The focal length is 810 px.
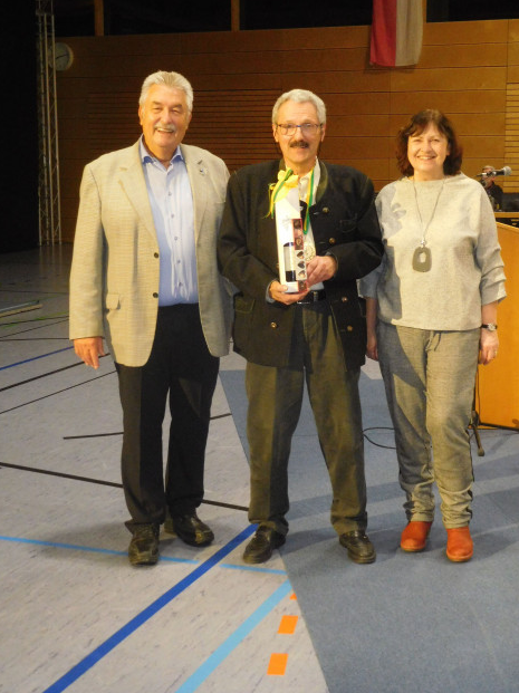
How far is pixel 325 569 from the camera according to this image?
8.63 ft

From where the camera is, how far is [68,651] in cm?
215

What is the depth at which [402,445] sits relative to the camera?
280cm

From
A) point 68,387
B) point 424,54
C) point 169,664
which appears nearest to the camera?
point 169,664

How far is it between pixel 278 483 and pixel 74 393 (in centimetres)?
246

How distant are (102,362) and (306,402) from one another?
5.74 feet

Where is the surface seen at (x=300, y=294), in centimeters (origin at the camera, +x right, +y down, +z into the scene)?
(12, -15, 237)

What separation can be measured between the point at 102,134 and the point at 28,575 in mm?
12784

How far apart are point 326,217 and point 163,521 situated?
1.20 m

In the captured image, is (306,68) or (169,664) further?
(306,68)

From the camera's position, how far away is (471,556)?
2694 mm

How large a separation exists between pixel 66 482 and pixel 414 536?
1514 millimetres

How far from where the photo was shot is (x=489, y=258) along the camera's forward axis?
2.61 meters

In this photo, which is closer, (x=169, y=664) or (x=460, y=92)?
(x=169, y=664)

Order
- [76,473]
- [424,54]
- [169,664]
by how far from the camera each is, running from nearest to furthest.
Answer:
[169,664] < [76,473] < [424,54]

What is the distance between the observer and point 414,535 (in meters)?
2.76

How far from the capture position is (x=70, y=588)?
2.52 m

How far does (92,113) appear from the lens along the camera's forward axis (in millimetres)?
14346

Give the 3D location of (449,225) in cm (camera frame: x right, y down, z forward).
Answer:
(60, -38, 257)

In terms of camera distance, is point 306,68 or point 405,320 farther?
point 306,68

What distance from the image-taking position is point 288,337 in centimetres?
256

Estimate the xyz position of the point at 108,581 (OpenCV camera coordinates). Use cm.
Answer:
(-47, 74, 256)

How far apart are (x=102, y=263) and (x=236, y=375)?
2804mm
